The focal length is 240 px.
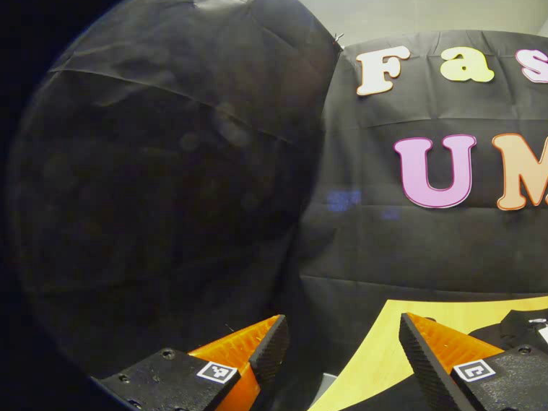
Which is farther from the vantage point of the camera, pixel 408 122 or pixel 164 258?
pixel 408 122

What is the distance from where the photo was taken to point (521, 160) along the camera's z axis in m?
0.389

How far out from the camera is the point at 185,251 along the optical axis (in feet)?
1.419

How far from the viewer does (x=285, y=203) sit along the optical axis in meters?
0.771

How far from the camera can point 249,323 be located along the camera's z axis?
22.43 inches

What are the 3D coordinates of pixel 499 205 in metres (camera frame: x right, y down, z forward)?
(0.713, -0.002, 0.468)

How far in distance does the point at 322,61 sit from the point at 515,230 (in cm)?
108.8

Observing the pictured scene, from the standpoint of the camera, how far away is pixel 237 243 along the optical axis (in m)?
0.571

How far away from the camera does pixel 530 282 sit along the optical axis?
0.352 meters

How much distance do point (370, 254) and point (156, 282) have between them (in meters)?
0.726

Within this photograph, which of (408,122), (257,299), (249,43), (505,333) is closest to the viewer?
(505,333)

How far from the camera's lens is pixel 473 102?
1.652 ft

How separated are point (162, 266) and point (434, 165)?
0.855 metres

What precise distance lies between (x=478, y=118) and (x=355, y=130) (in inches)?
20.04

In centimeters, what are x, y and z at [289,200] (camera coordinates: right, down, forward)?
(5.4, -2.0, 79.6)

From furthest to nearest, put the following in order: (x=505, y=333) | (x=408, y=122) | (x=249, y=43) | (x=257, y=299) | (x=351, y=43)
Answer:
(x=351, y=43) > (x=408, y=122) > (x=257, y=299) > (x=249, y=43) > (x=505, y=333)

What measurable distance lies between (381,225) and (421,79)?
71.3cm

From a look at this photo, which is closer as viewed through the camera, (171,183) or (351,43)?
(171,183)

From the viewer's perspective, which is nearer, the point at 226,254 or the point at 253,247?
the point at 226,254

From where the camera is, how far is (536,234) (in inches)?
13.99

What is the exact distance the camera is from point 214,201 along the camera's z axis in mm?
500

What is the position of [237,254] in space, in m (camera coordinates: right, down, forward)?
(-0.097, 0.139, 0.574)

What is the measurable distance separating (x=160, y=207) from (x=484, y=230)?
897 mm
